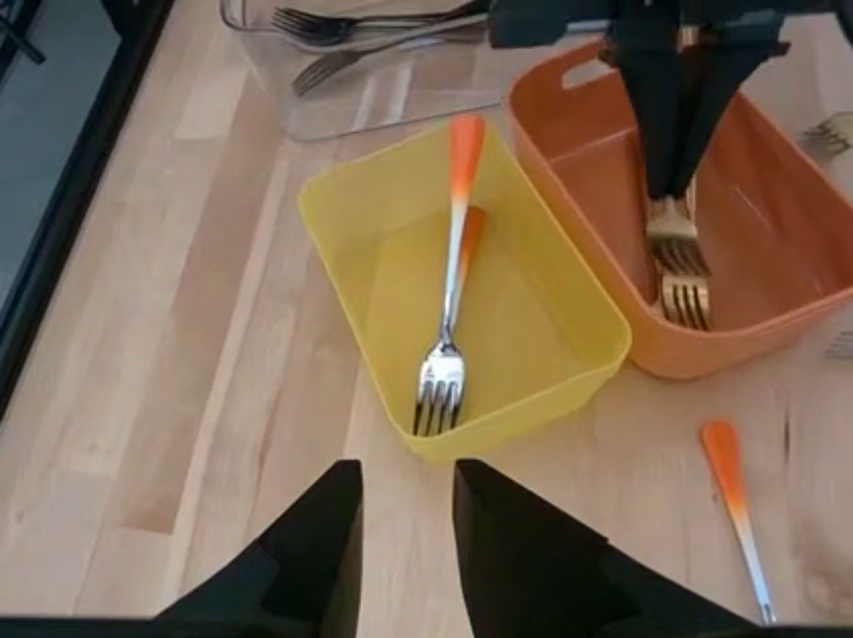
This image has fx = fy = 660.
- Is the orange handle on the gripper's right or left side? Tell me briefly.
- Right, I think.
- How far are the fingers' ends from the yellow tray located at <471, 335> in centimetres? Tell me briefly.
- 30.9 centimetres away.
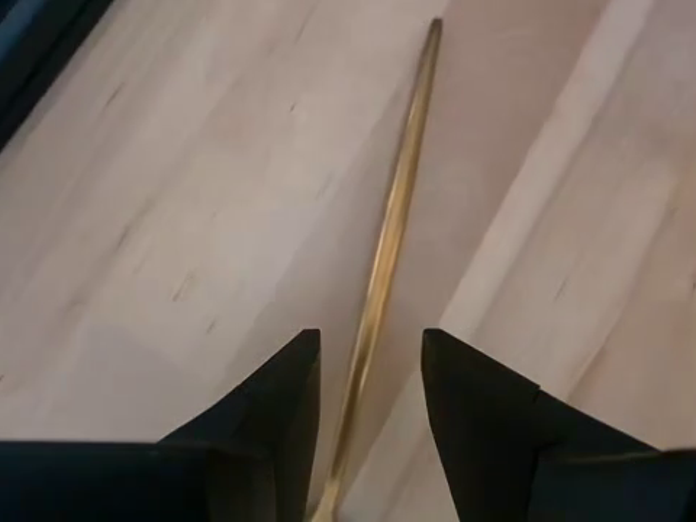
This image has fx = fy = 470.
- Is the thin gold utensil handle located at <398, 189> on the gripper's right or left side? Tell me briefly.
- Right, I think.
